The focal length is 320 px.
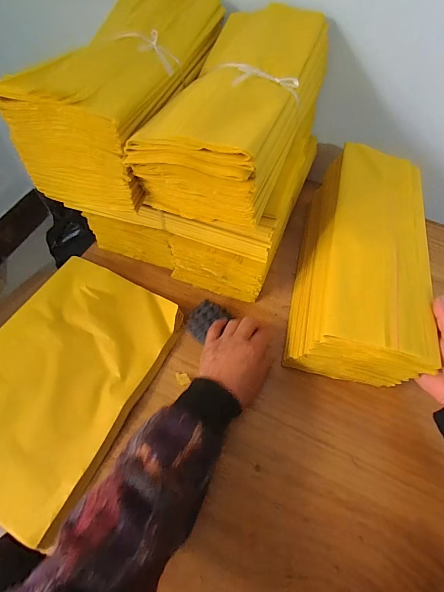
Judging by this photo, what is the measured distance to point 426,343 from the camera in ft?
1.129

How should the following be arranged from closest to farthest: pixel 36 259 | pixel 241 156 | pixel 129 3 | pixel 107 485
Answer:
pixel 241 156 → pixel 107 485 → pixel 129 3 → pixel 36 259

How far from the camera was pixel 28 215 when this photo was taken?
112.7cm

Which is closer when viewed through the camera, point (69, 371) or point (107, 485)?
point (107, 485)

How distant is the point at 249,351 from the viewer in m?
0.399

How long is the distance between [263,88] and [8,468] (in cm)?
49.8

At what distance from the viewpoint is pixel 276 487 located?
387mm

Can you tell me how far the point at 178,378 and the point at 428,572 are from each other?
33.3 centimetres

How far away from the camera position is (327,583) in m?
0.348

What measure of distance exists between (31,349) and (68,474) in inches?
6.48

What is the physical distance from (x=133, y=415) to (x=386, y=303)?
332 mm

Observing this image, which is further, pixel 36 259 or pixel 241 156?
pixel 36 259

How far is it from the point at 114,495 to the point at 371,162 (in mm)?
501

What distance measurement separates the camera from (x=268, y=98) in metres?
0.313

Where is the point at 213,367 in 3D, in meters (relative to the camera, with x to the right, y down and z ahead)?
(-0.009, 0.082, 0.395)

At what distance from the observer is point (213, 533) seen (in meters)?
0.368

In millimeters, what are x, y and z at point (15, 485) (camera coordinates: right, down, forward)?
(-220, 201, 386)

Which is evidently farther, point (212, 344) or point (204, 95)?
point (212, 344)

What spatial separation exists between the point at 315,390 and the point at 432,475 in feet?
0.508

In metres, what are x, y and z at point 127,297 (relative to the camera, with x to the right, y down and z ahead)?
(-0.139, 0.000, 0.496)

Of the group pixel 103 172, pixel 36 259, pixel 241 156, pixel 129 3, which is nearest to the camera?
pixel 241 156

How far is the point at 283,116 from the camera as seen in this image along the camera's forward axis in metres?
0.329

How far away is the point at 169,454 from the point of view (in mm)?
314
